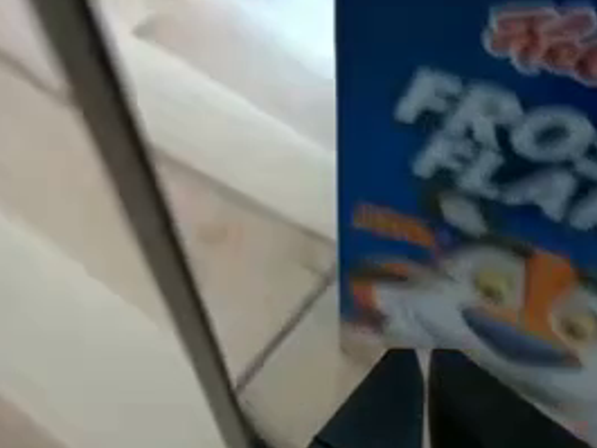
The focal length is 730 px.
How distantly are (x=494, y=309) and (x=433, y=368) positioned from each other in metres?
0.027

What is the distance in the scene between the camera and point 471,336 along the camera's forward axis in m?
0.130

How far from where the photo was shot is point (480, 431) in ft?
0.247

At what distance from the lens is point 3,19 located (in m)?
0.315

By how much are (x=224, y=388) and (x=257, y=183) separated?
12.2 centimetres

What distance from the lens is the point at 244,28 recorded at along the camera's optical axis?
0.308m

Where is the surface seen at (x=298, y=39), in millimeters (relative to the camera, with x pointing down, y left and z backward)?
(-74, -1, -304)

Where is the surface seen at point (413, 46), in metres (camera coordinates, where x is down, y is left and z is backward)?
(-0.019, -0.013, -0.081)

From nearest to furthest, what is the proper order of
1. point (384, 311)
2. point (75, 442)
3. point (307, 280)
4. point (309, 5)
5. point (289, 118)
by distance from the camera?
1. point (384, 311)
2. point (75, 442)
3. point (307, 280)
4. point (289, 118)
5. point (309, 5)

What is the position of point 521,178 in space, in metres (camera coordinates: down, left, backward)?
(-0.006, -0.028, -0.091)

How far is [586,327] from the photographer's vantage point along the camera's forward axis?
11.0 cm

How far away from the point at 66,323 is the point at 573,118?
0.191 m

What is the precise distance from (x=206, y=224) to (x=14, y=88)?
0.099m

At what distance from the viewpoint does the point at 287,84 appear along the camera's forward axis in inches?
11.40

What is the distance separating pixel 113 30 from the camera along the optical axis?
0.309 meters

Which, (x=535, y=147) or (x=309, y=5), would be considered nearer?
(x=535, y=147)

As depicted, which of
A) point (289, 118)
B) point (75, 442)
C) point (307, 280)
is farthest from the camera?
point (289, 118)

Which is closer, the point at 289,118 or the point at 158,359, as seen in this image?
the point at 158,359

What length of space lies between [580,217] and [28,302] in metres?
0.193

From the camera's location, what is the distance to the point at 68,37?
0.247ft

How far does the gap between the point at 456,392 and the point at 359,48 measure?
42 mm

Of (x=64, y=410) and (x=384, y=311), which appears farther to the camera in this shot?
(x=64, y=410)

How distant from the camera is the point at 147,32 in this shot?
309 millimetres
